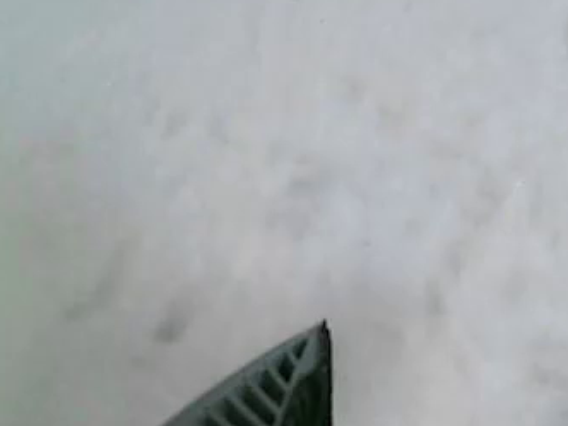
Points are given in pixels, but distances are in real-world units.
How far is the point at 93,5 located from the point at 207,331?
3.98 inches

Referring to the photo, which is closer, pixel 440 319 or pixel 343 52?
pixel 440 319

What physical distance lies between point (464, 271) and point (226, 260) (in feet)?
0.186

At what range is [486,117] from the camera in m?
0.189

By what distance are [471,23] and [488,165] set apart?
0.040 metres

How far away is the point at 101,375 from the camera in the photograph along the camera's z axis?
0.186 metres

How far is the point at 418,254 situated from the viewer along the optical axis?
0.180 m

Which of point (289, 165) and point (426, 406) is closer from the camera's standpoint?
point (426, 406)

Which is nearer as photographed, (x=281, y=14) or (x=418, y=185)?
(x=418, y=185)

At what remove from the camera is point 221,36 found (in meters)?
0.212

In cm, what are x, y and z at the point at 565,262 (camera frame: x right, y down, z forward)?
(6.4, 1.1, 17.3)

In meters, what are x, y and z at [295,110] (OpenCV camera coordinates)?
(0.003, -0.026, 0.200)

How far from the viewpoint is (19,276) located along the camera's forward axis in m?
0.199

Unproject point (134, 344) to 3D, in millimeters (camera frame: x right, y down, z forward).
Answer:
(-35, 31, 187)

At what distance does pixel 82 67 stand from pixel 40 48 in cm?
1.5

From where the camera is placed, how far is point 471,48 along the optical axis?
196 millimetres

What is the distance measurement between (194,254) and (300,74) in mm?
54

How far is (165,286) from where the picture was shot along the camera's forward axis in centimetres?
19.1

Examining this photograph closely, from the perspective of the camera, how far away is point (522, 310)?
0.171 meters

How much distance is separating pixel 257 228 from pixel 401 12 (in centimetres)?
6.9

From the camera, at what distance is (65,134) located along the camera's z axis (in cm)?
21.1
